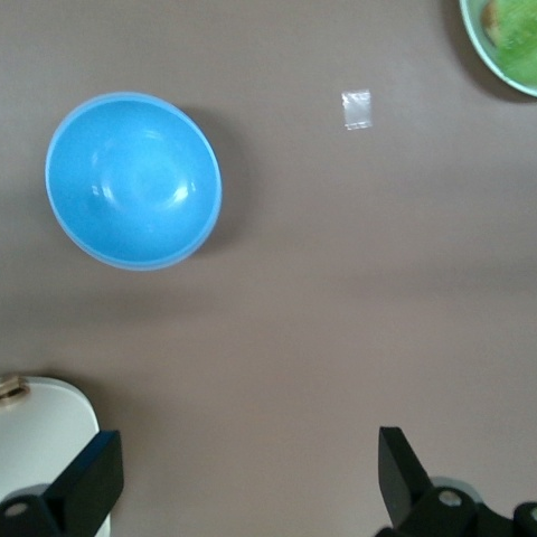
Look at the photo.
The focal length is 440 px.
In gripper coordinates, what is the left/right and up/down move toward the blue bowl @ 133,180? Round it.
Left: 12cm / up: 12cm
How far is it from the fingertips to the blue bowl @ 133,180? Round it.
About 28cm
